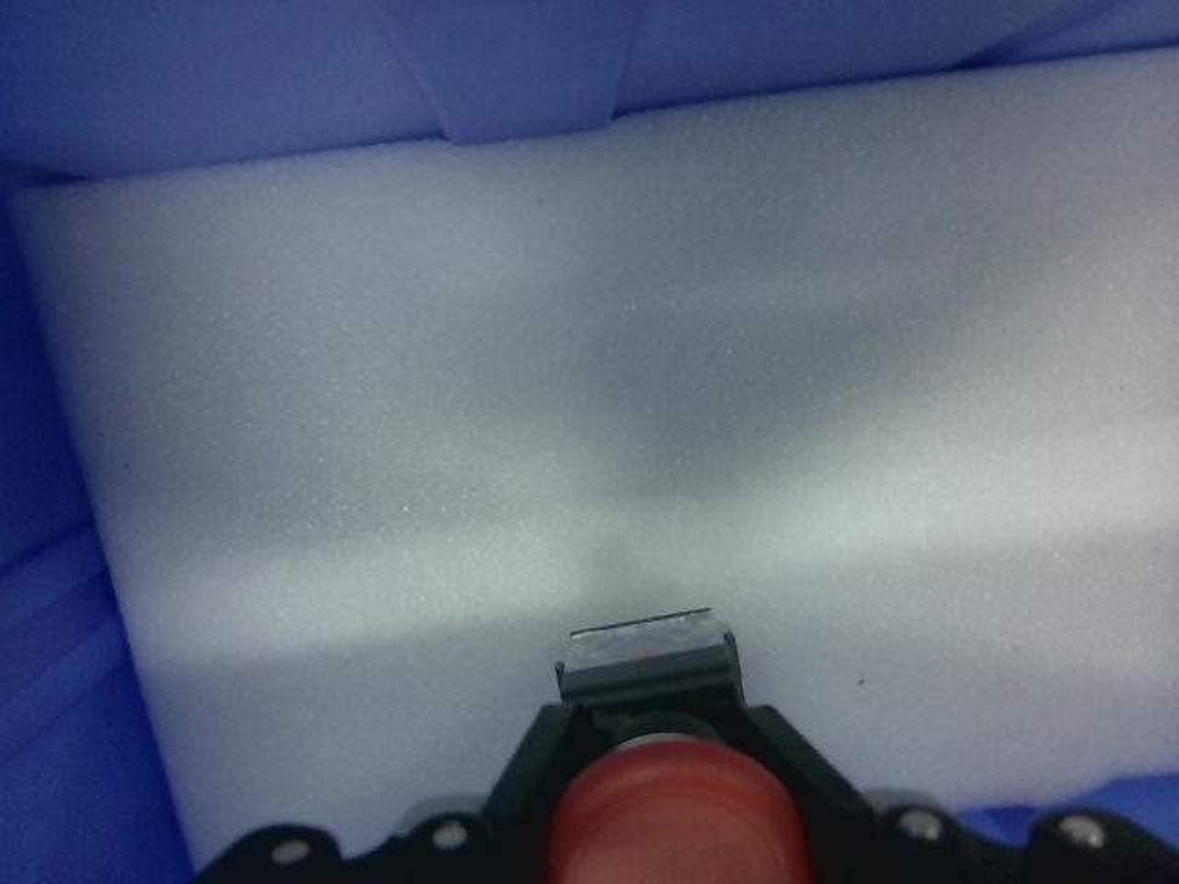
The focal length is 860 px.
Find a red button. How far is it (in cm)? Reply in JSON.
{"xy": [677, 811], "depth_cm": 11.4}
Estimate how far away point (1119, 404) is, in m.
0.192
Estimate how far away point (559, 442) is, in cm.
18.9
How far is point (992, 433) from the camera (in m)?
0.193
